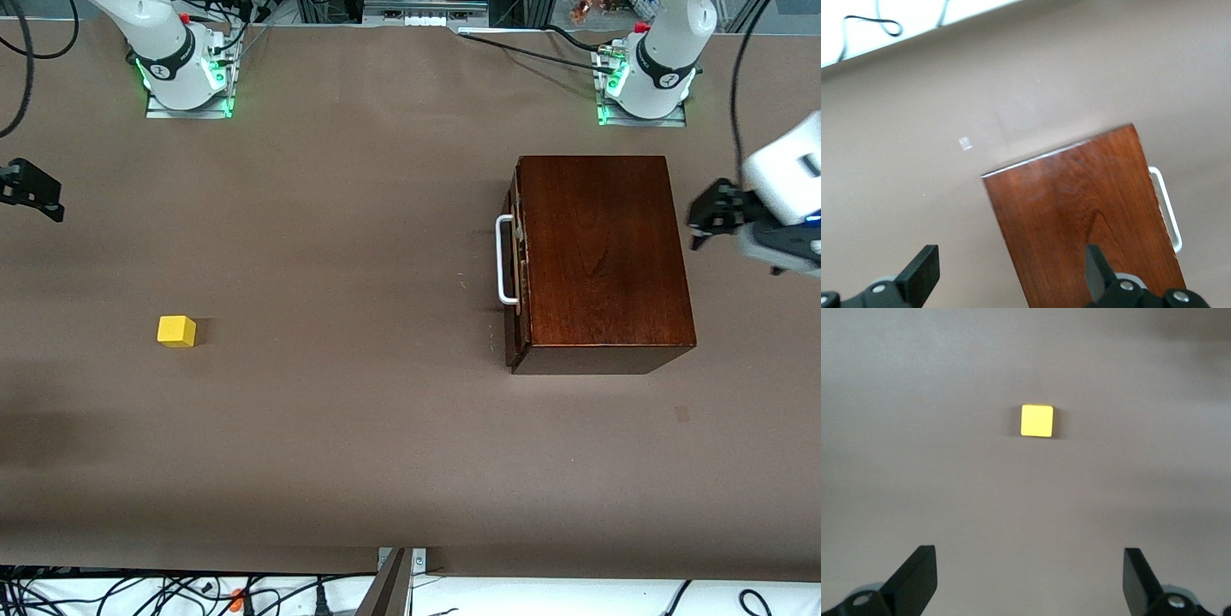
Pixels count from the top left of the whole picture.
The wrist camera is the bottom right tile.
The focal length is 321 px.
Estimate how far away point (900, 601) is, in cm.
11.6
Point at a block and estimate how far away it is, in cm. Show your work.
Location: (1037, 419)
Edges: (1037, 404), (1037, 437)
Span in pixels = 437 − 404 = 33 px
True span ≈ 5.2 cm
Distance = focal length × true span / span in pixels = 321 × 5.2 / 33 = 50.6 cm
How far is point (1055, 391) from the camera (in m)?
0.563
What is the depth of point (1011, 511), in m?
0.595
